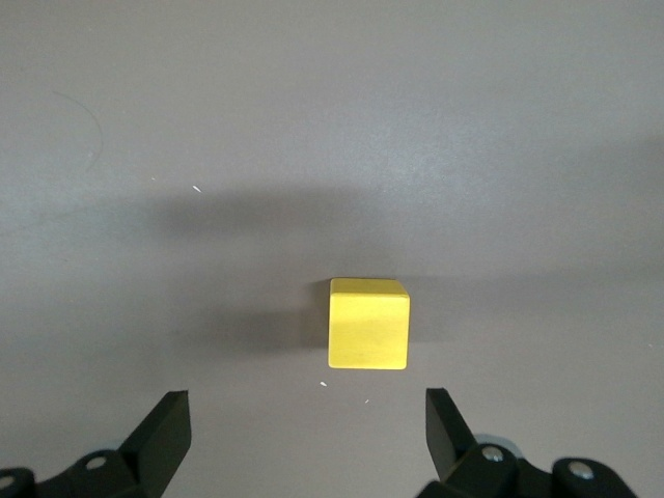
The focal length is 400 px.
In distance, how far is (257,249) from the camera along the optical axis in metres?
0.294

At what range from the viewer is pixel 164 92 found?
0.278 metres

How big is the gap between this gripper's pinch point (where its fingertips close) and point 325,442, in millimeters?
178

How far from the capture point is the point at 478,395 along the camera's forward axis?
0.310 metres

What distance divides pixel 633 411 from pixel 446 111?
0.899 feet

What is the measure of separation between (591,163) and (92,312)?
15.07 inches

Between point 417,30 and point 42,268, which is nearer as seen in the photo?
point 417,30

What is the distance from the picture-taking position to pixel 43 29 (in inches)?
10.72

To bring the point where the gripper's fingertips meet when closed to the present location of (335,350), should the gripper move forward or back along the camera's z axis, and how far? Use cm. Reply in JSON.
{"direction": "forward", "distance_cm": 9.1}

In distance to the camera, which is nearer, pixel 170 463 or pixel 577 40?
pixel 170 463

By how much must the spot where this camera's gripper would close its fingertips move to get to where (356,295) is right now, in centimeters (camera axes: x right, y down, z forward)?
(2.4, -3.2, 8.8)

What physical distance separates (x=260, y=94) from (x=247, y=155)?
42 millimetres

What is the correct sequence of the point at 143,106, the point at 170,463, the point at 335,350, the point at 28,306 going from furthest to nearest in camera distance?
the point at 28,306
the point at 143,106
the point at 335,350
the point at 170,463

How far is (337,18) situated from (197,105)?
0.113m

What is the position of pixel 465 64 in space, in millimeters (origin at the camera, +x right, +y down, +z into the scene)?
(90, -128, 275)

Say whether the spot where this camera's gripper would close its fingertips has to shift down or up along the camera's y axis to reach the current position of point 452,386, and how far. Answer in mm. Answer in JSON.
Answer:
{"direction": "down", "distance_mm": 45}

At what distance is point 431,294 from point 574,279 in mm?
107

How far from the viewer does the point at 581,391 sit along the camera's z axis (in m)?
0.309

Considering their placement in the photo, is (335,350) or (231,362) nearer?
(335,350)

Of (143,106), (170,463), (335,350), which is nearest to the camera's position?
(170,463)

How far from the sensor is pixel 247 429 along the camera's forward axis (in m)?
0.314

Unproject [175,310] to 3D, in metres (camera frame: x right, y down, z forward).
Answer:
(-0.119, 0.045, 0.300)

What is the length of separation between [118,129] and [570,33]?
1.050 feet

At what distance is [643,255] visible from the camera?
294 mm

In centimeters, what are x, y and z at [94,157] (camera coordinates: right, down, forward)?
(-17.1, -6.7, 28.4)

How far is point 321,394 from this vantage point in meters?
0.310

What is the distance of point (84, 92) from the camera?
10.95 inches
